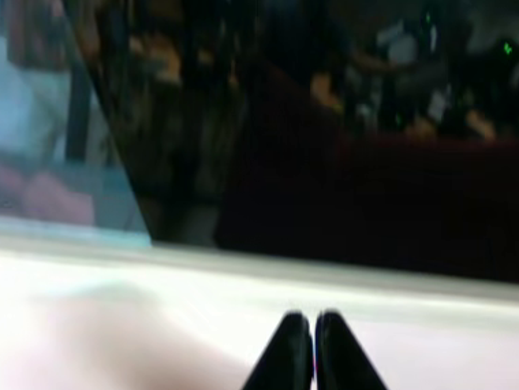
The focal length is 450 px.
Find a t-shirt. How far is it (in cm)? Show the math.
Pixel: (299, 40)
Opposite edges: (264, 11), (325, 59)
Size in the image = √((325 − 264)² + (59 − 11)²) = 78 px
True size ≈ 6.6 cm
Distance from the camera = focal length × true size / size in the image = 450 × 6.6 / 78 = 38.1 cm
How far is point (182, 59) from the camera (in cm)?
37.1
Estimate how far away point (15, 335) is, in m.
0.409
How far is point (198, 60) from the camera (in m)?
0.374
